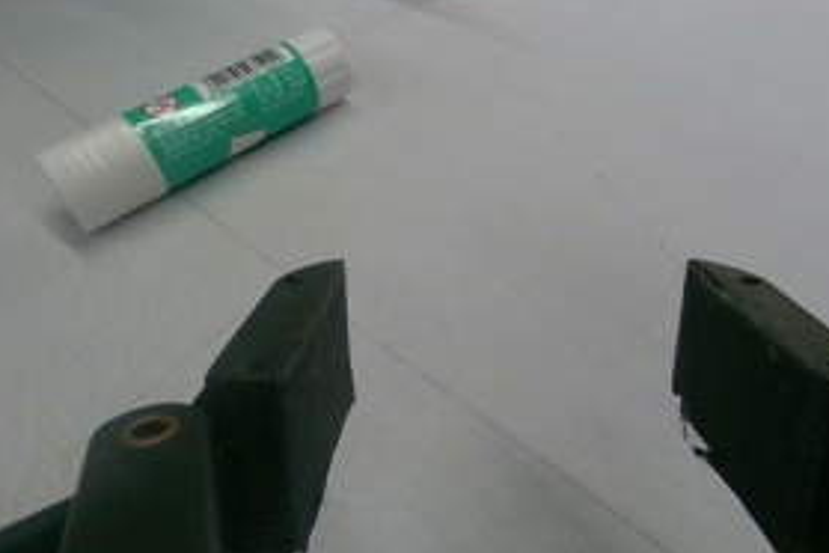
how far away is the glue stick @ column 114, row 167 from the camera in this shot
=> around 7.1 inches
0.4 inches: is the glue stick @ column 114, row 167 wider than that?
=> yes
